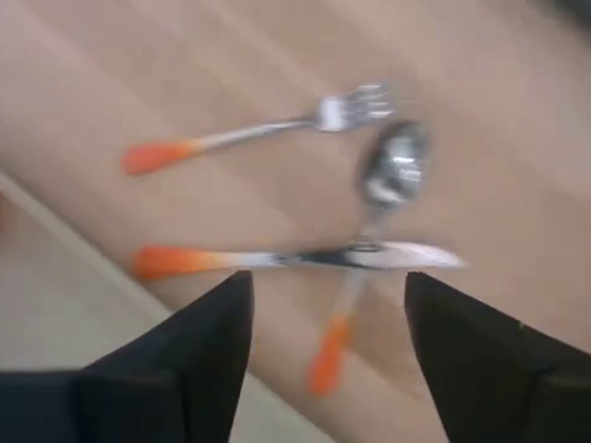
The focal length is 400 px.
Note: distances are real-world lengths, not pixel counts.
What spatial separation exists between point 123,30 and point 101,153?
0.090m

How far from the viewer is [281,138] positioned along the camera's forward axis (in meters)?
0.287

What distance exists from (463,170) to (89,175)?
27.0 centimetres

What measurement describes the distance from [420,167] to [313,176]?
0.074m

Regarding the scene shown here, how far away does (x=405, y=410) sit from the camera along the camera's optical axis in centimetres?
29.0

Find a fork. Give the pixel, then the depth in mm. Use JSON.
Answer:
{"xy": [262, 129], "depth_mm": 285}

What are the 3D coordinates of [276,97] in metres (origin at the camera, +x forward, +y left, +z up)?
(0.287, 0.014, 0.089)

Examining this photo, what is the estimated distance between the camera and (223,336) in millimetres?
74

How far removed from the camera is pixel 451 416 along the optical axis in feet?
0.283

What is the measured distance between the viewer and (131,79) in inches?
11.33

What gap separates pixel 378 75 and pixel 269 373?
22.9cm

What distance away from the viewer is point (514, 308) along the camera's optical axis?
0.287m

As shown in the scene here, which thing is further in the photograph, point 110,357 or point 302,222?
point 302,222

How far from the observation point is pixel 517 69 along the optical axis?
28.3 centimetres

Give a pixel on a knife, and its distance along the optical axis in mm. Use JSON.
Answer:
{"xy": [299, 257], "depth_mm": 285}

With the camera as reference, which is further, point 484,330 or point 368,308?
point 368,308

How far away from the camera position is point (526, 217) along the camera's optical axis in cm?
28.5

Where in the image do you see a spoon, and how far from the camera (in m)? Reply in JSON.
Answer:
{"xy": [383, 179], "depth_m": 0.277}

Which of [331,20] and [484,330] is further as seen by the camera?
[331,20]

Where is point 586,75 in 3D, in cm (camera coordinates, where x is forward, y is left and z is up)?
(28.2, -20.9, 10.5)
